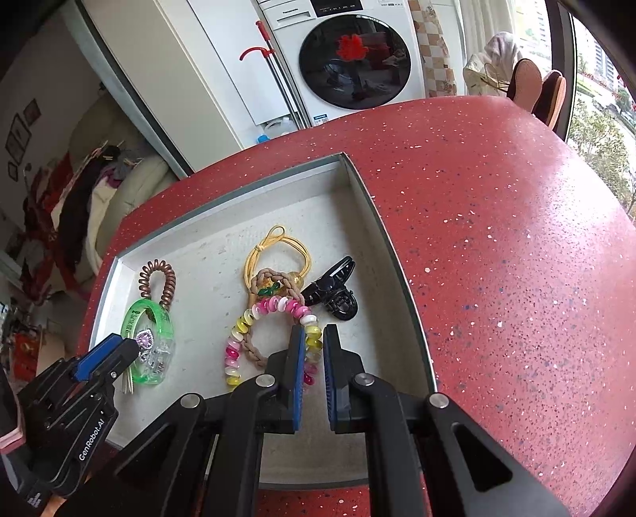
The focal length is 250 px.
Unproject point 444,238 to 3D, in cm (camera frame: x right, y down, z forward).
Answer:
(9.3, -2.3, 15.3)

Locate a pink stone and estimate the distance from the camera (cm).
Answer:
(145,340), 17.1 cm

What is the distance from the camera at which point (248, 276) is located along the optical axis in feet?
0.574

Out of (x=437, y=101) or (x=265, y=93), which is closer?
(x=437, y=101)

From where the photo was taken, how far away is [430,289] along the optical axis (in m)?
0.138

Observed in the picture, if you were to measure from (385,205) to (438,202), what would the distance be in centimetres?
4.4

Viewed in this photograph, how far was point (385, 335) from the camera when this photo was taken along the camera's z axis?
0.422 ft

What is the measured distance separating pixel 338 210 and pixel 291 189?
0.146 feet

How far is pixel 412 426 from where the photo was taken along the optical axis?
0.060 meters

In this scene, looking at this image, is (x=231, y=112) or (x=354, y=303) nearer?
(x=354, y=303)

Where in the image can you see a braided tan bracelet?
(274, 278)

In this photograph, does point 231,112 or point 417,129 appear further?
point 231,112

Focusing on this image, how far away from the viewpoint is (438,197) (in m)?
0.172

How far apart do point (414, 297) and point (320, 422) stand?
9.1cm

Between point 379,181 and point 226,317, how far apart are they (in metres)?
0.170

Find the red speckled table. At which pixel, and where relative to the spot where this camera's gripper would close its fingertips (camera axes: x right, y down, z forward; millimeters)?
[497,239], offset (132, -60, 8)

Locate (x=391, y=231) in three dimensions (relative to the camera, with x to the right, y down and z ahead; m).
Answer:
(0.058, -0.029, 0.170)

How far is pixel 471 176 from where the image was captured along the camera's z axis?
17.1 centimetres

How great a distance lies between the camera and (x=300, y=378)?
8.1cm

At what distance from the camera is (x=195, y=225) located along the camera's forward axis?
0.218 metres
